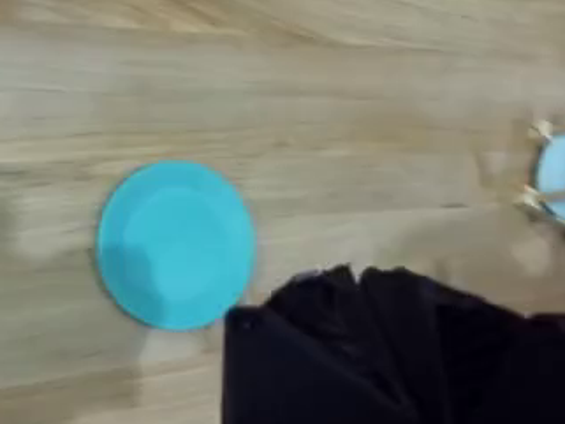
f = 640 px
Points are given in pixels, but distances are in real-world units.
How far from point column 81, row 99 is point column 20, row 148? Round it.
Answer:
Around 5 cm
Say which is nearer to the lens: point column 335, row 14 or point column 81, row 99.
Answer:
Point column 81, row 99
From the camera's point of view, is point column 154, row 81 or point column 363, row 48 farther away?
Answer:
Point column 363, row 48
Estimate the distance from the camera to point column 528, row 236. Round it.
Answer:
Around 62 cm
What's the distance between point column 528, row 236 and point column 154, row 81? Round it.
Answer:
Around 38 cm
